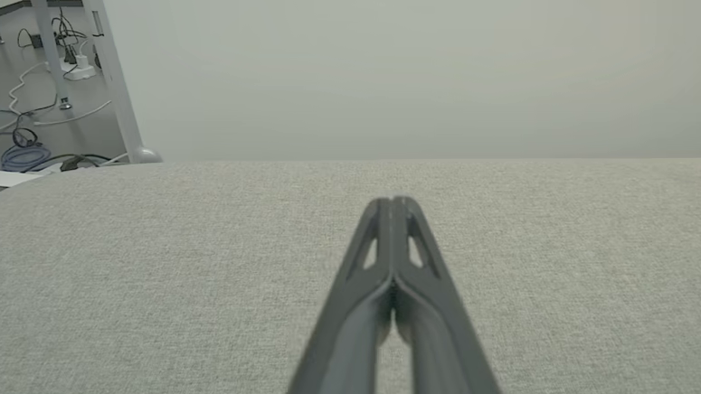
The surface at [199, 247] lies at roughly 33.2 centimetres from the camera.
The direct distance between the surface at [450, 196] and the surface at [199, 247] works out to 20.9 centimetres.
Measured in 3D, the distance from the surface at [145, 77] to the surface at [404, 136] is 39.6 centimetres.
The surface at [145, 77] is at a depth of 65.0 centimetres.
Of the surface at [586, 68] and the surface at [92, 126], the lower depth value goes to the surface at [586, 68].
